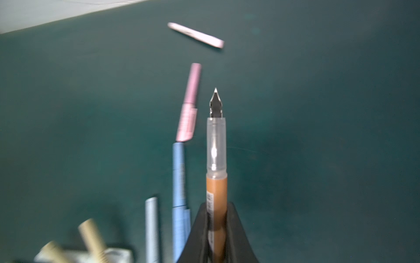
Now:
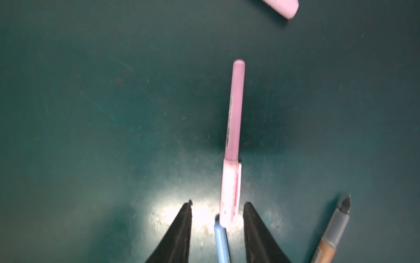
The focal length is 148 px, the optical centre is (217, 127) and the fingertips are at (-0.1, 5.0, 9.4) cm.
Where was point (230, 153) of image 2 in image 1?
[187, 99]
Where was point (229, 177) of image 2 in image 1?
[185, 112]
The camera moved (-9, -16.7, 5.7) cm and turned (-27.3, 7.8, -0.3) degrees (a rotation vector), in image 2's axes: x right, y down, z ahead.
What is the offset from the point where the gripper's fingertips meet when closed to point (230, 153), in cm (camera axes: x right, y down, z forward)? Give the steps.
Match in image 1: (187, 99)
Lens distortion: small
Without the rotation = (187, 99) rotated by (27.3, -7.8, 0.3) degrees = (155, 7)
Shift in y = 7 - 153 = -146 px
Pixels from centre = 7 - 127 = -120 px
Depth = (focal length * move down - pixels from centre * move ahead) / shift = (148 * (-16.7) - (-120) * 5.7) / (-146) = (-2471.6 - (-684)) / (-146) = -1787.6 / (-146) = 12.2 cm
Right of the camera = (x - centre x) * depth / focal length = (230 - 217) * 12.2 / 148 = 1.1 cm
Down from the camera = (y - centre y) * depth / focal length = (153 - 127) * 12.2 / 148 = 2.1 cm
Offset = (right, down, depth) - fingertips = (1.1, 2.1, 12.2) - (-0.1, 5.0, 9.4) = (1.2, -2.9, 2.8) cm
Between the fingers? no
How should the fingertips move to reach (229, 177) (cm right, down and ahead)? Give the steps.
Match in image 1: (185, 112)
Lens distortion: small
Without the rotation = (185, 112) rotated by (27.3, -7.8, 0.3) degrees = (154, 27)
Shift in y = 27 - 177 = -150 px
Pixels from centre = 27 - 127 = -100 px
Depth = (focal length * move down - pixels from centre * move ahead) / shift = (148 * (-16.7) - (-100) * 5.7) / (-150) = (-2471.6 - (-570)) / (-150) = -1901.6 / (-150) = 12.7 cm
Right of the camera ~ 1.0 cm
Down from the camera ~ 4.1 cm
Offset = (right, down, depth) - fingertips = (1.0, 4.1, 12.7) - (-0.1, 5.0, 9.4) = (1.1, -0.9, 3.3) cm
Between the fingers? no
